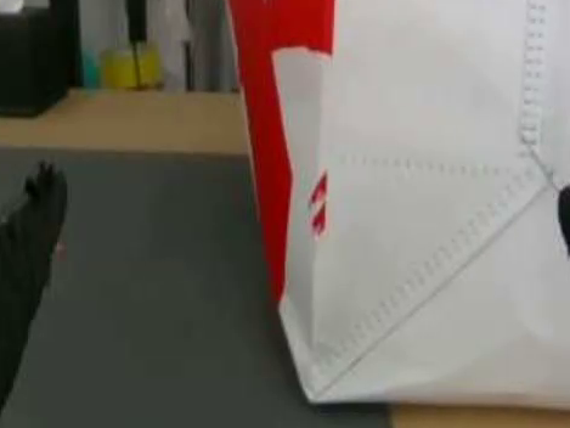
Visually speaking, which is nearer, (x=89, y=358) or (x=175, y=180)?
(x=89, y=358)

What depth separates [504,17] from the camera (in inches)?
10.12

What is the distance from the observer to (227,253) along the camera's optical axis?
45.6 centimetres

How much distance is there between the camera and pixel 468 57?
26.0 centimetres

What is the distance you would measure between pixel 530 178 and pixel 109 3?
3.898 ft

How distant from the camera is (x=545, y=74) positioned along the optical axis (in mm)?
262

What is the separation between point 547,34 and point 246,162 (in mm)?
398

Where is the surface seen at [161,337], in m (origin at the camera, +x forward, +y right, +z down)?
(0.364, -0.077, 0.057)

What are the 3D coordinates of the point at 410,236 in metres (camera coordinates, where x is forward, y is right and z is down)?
(0.279, 0.058, 0.008)

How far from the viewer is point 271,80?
0.954ft

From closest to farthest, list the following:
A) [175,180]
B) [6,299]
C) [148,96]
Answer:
[6,299] < [175,180] < [148,96]

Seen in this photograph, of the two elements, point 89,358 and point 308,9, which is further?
point 89,358

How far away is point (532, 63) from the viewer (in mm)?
261

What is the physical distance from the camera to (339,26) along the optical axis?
0.854 ft

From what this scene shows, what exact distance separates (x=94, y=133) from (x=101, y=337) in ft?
1.212

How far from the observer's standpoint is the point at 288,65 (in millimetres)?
280

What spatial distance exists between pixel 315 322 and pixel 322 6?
114 millimetres

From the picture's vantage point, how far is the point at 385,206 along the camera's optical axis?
0.906 feet

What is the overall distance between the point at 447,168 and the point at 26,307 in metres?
0.209

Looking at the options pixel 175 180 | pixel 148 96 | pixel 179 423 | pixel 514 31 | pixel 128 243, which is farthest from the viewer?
pixel 148 96

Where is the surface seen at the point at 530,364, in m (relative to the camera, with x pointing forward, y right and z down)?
(0.294, 0.120, 0.055)

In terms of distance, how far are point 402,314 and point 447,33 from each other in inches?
3.98

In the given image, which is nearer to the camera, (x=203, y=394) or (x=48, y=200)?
(x=48, y=200)
